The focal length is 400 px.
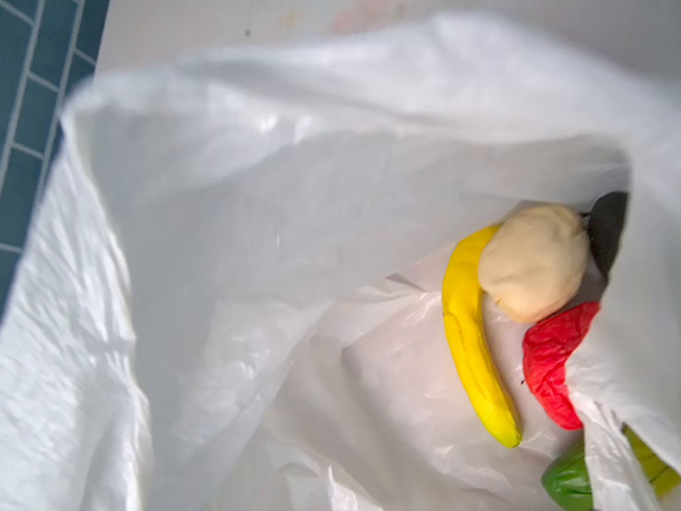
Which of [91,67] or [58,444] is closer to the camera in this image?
[58,444]

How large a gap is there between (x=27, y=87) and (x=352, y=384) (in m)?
0.609

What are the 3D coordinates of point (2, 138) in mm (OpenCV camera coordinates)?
(-425, -135, 638)

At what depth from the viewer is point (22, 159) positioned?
0.654m

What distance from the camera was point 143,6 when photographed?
0.638 metres

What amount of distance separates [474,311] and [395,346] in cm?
8.2

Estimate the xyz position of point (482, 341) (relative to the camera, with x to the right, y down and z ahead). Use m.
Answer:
(0.102, 0.058, 0.269)

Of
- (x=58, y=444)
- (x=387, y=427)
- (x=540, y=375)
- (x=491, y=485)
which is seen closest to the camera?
(x=58, y=444)

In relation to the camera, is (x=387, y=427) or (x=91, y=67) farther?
(x=91, y=67)

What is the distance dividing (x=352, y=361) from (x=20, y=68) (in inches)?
23.89

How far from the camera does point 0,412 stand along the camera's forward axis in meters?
0.113

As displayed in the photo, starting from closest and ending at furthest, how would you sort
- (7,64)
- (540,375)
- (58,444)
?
(58,444), (540,375), (7,64)

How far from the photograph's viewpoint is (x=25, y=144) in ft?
2.159

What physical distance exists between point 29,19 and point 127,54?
0.447ft

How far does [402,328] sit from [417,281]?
0.039m

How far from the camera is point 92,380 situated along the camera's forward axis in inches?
4.07

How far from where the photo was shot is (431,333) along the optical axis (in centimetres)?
31.6

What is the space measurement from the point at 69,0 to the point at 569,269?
777mm

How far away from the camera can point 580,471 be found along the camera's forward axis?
208 mm

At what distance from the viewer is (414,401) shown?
31.1 cm

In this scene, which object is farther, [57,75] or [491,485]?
[57,75]

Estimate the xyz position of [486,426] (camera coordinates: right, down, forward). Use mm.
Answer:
(103, 113, 258)

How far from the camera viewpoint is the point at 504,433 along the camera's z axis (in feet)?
0.830
